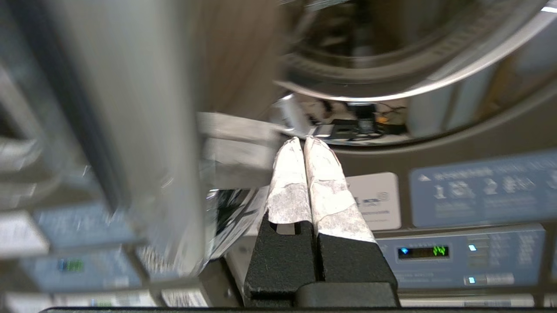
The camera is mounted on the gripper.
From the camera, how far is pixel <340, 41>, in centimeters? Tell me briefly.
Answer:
The distance between the lens and pixel <340, 41> is 29.9cm.
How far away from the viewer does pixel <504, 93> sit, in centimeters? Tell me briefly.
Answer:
From the lens, pixel <504, 93> is about 28.9cm away.
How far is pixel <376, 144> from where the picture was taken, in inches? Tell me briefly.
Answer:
Measured from the camera, pixel <376, 144> is 13.5in away.
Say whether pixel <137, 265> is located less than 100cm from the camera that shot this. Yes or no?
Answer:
yes
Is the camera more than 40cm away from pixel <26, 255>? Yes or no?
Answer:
yes
